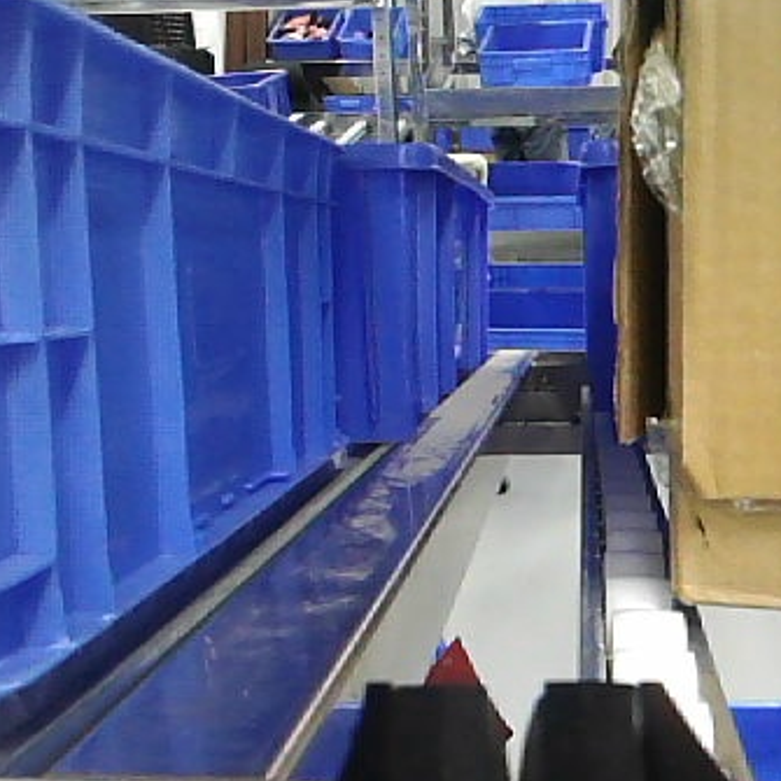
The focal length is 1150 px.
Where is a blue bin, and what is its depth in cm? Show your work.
Pixel: (54, 369)
Endpoints: (53, 3), (53, 663)
Size in pixels = 663 − 3 = 660 px
True size ≈ 16.2 cm
Depth = focal length × true size / size in pixels = 1150 × 16.2 / 660 = 28.2 cm
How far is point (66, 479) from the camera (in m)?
0.302
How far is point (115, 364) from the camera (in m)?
0.331
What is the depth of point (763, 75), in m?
0.320
